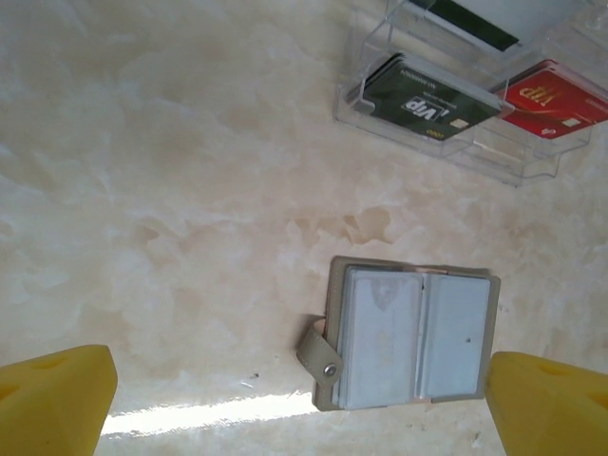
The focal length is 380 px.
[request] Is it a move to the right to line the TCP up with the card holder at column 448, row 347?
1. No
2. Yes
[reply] 2
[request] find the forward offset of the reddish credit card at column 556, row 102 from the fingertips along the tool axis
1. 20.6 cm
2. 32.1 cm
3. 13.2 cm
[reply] 1
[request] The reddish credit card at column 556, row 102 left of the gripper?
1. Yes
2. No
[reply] 2
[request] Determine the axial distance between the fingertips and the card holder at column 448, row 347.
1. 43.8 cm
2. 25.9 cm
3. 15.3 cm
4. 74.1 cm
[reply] 3
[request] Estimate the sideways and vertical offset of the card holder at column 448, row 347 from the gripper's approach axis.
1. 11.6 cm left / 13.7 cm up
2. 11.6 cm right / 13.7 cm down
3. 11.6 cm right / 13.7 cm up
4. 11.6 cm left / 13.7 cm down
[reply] 2
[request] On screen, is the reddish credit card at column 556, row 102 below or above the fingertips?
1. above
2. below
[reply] 1
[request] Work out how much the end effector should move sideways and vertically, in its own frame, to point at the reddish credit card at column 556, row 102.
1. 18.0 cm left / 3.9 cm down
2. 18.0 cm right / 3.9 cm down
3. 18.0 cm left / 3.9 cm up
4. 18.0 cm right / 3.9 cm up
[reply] 4
